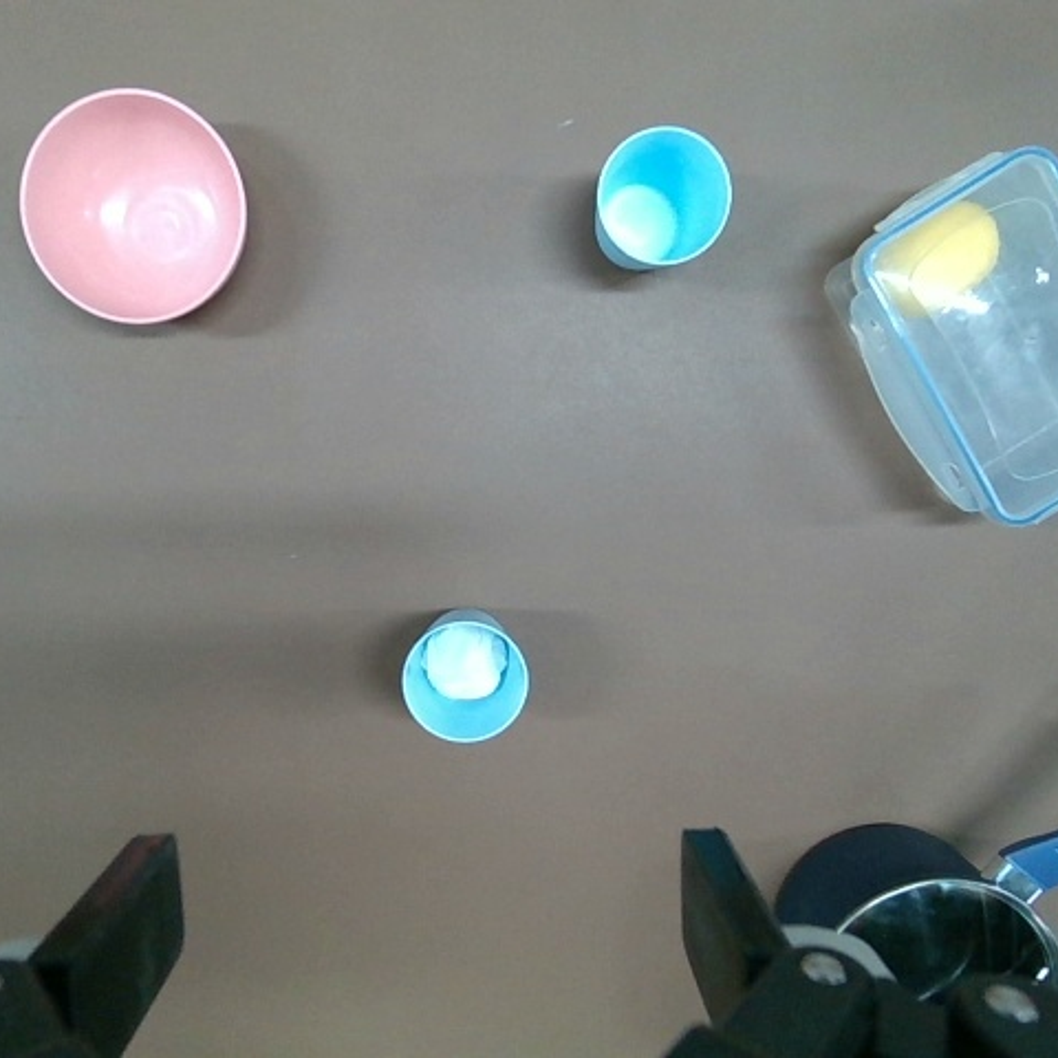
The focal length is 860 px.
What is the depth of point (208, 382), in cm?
56.9
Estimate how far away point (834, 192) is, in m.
0.56
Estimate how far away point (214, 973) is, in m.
0.63
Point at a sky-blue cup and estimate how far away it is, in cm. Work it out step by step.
Pixel: (664, 186)
Edges: (663, 126), (663, 265)
Size in the image = 265 - 126 = 139 px
Physical size ≈ 8.9 cm
Depth = focal length * physical size / size in the image = 860 * 8.9 / 139 = 55.1 cm
